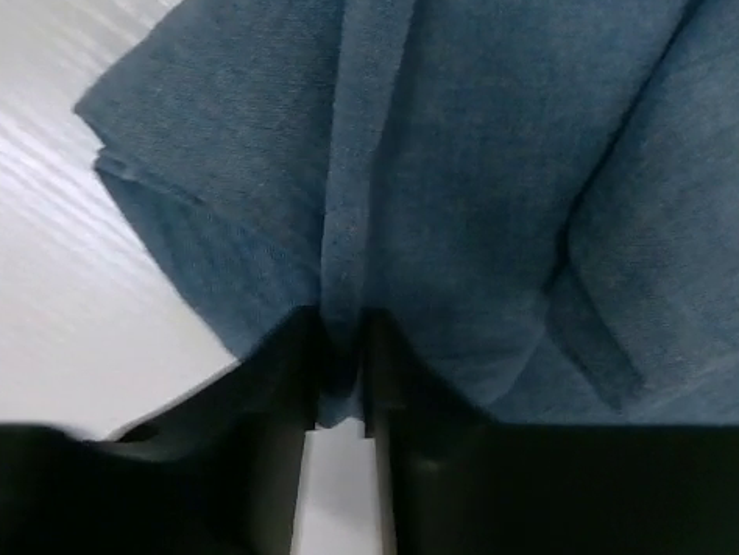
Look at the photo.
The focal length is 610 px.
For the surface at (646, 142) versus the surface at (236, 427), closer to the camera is the surface at (236, 427).
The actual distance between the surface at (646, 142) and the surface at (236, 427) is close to 3.8 inches.
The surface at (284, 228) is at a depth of 5.0 inches.
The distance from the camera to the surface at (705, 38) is 4.7 inches.
